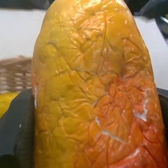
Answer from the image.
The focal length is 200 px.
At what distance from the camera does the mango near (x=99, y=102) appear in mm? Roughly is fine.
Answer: 67
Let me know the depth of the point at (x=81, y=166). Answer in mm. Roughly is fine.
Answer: 62
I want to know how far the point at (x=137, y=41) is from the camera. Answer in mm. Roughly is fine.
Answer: 80
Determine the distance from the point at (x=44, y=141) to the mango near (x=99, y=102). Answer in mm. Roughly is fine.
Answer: 23
